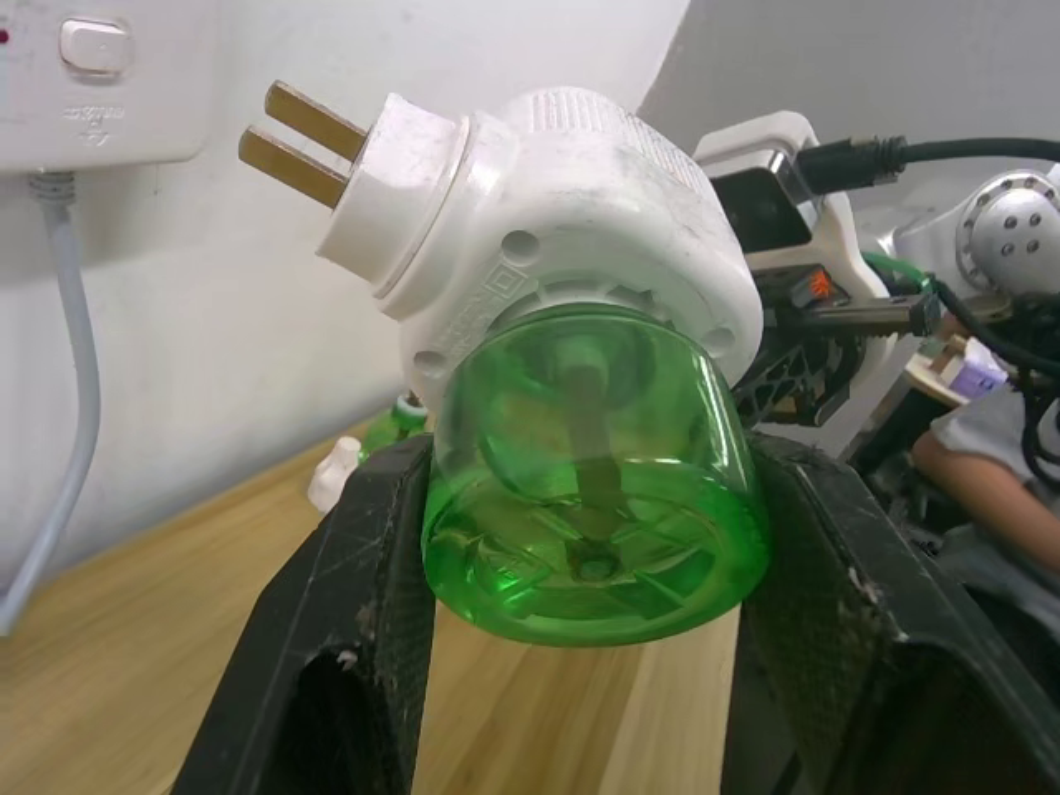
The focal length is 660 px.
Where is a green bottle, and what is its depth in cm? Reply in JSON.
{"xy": [593, 517], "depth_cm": 7.6}
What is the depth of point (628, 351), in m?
0.08
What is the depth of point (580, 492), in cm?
7.4
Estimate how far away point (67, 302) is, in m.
0.22
